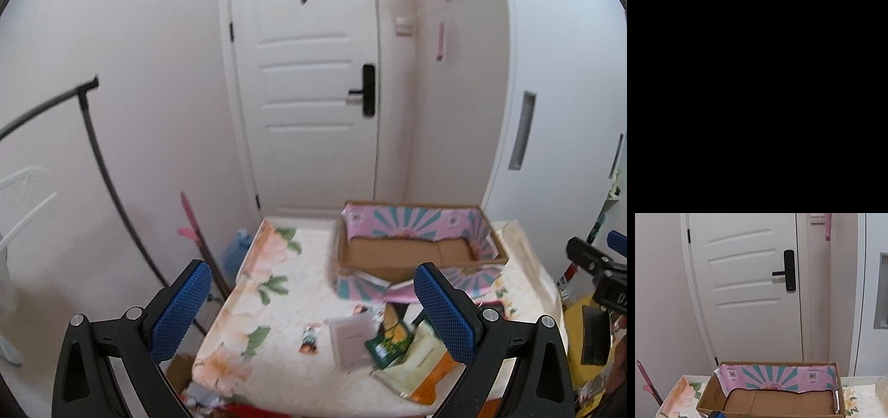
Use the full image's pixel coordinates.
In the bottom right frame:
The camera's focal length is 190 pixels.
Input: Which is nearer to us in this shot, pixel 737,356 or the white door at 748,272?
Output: The white door at 748,272 is nearer.
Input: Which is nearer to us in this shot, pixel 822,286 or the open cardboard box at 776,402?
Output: The open cardboard box at 776,402 is nearer.
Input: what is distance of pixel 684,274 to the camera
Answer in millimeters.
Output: 1319 millimeters.
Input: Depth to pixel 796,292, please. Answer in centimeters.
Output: That's 123.1 centimeters.
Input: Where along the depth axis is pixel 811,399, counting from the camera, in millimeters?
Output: Somewhere near 442 millimeters.
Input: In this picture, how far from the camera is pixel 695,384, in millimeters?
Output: Roughly 588 millimeters from the viewpoint.
